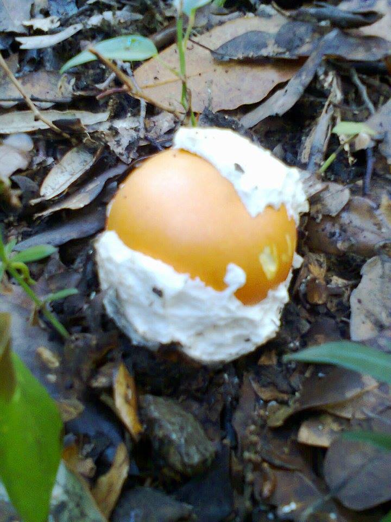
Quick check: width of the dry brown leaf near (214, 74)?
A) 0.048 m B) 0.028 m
B
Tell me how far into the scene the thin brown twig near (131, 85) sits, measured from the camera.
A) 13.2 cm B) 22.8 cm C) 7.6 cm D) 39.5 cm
B
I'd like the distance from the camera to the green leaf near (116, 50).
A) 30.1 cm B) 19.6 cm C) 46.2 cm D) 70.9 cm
B
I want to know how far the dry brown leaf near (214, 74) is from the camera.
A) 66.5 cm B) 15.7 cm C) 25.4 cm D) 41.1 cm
C
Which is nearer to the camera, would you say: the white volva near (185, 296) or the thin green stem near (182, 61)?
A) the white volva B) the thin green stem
A
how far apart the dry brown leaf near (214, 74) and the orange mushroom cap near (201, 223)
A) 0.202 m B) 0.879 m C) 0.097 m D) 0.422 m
C
